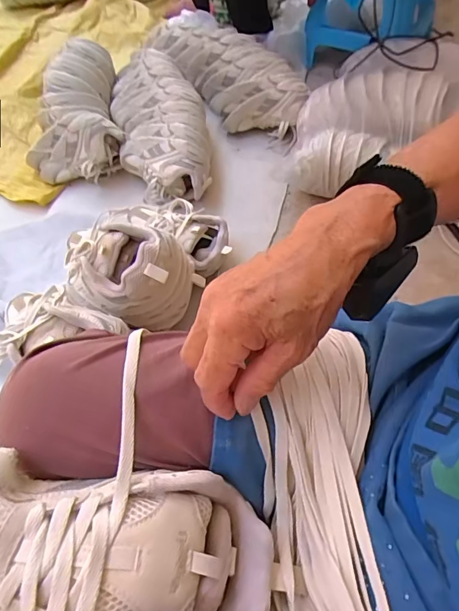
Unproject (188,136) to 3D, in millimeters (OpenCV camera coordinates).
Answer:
(-87, -361, 931)

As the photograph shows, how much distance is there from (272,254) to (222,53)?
1.071 meters

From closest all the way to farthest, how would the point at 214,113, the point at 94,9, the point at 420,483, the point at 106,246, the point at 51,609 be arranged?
the point at 51,609, the point at 420,483, the point at 106,246, the point at 214,113, the point at 94,9

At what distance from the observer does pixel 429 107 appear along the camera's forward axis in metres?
0.950

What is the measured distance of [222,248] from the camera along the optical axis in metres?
0.811

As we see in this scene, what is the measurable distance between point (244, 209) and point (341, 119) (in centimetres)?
27.9

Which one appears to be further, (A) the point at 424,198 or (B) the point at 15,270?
(B) the point at 15,270

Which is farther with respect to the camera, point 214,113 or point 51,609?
point 214,113

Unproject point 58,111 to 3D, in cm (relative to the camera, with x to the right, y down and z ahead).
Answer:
(-41.4, -46.9, 105.4)

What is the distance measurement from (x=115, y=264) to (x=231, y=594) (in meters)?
0.421

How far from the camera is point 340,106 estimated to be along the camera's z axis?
0.941 meters

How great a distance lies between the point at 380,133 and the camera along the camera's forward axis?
93.7cm

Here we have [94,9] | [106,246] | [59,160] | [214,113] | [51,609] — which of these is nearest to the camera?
[51,609]

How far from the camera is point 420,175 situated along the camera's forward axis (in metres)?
0.260

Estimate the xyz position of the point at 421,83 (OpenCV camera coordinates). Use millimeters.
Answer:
(419, -483, 949)

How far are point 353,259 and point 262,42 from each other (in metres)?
1.240

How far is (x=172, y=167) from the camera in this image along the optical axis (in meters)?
0.926

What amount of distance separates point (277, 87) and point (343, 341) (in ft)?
2.991

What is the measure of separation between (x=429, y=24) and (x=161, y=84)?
101.6 cm

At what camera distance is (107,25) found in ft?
5.043

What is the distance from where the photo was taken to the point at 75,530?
23.0cm

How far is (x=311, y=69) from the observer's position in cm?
131.6
